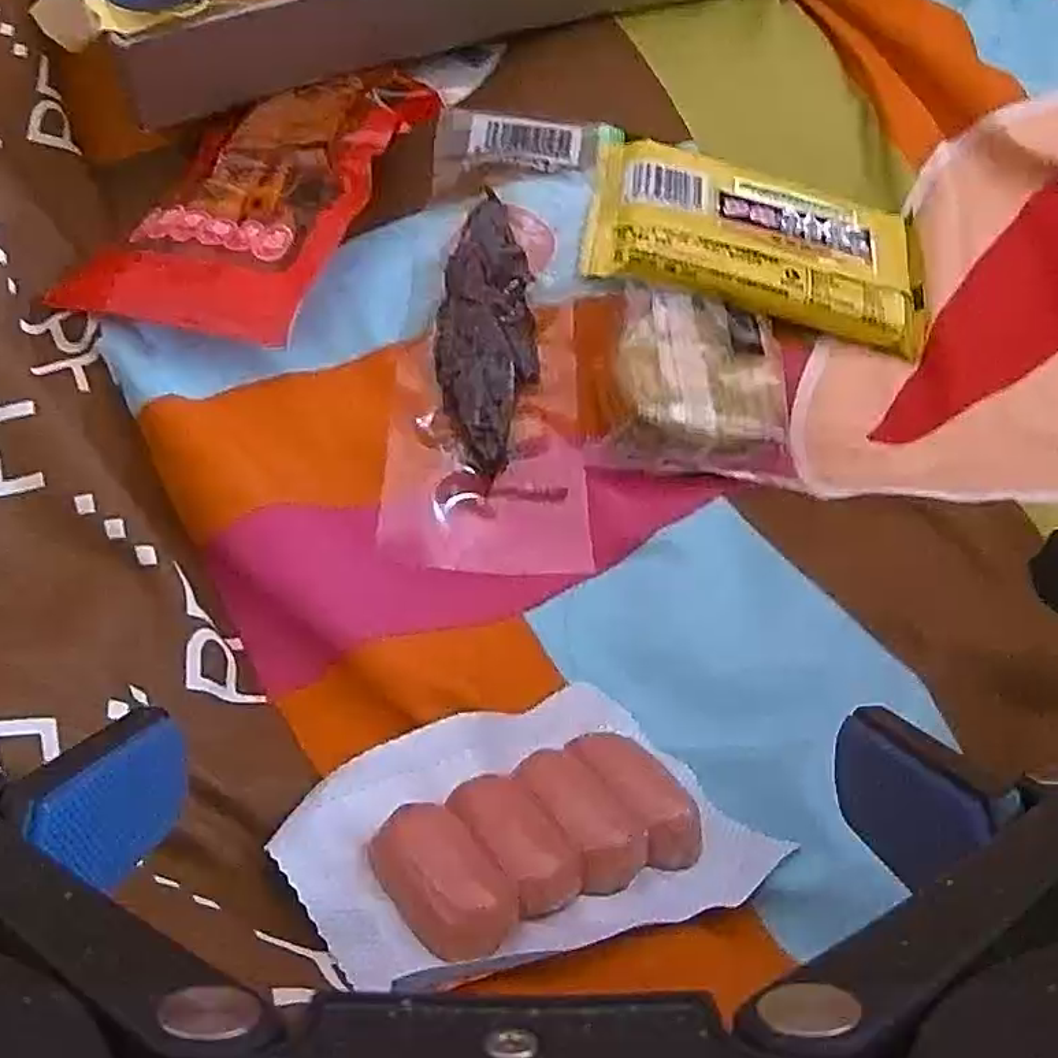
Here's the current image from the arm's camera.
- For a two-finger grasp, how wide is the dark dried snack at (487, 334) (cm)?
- Approximately 2.7 cm.
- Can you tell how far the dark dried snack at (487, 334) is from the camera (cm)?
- Its depth is about 26.9 cm.
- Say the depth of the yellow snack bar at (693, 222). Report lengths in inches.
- The yellow snack bar at (693, 222) sits about 11.7 in away.
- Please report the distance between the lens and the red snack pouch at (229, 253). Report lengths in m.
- I'd estimate 0.260 m.
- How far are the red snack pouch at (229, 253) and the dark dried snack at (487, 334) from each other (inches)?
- Estimated: 2.8 in.
